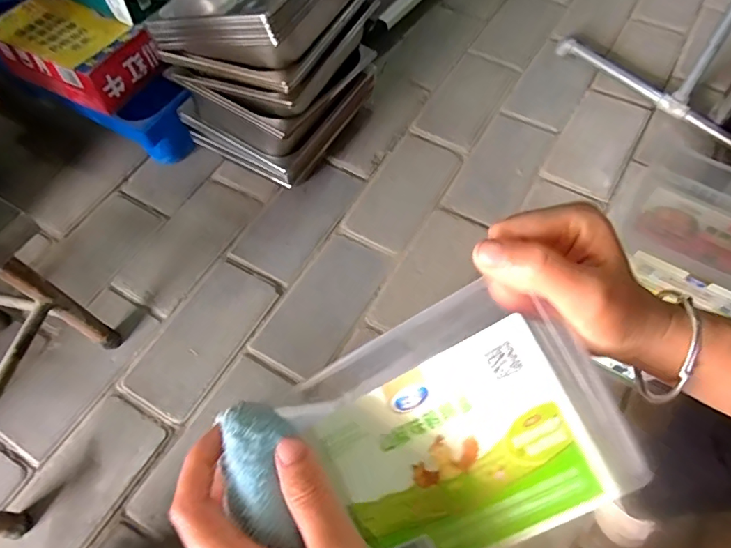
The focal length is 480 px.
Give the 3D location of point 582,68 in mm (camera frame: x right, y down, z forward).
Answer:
(521, -492, 1151)

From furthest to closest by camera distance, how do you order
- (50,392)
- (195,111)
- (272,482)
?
(195,111), (50,392), (272,482)

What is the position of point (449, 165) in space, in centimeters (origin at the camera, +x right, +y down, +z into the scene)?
(18.3, -23.5, 104.7)

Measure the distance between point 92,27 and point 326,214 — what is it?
0.56m

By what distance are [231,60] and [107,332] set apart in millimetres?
494

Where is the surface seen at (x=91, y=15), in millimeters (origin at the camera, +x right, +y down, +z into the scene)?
(-530, -500, 964)

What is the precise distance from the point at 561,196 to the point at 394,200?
34.7 cm

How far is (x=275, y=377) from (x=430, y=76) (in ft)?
2.58

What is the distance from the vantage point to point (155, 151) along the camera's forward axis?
1002mm

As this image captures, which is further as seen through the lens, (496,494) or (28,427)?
(28,427)

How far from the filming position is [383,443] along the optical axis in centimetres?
25.1

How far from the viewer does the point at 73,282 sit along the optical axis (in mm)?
950

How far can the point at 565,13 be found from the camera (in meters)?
1.29

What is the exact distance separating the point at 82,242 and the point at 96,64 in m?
0.34

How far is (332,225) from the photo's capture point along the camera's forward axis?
97.5 cm

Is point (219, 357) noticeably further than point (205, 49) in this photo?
Yes

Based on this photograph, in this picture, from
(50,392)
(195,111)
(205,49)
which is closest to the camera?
(205,49)

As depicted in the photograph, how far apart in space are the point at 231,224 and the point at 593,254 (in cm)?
84.7

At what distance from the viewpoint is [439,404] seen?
24.0 cm

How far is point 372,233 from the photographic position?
97.2cm

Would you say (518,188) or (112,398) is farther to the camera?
(518,188)

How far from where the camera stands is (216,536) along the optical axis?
0.21 meters

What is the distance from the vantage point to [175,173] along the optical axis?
41.73 inches
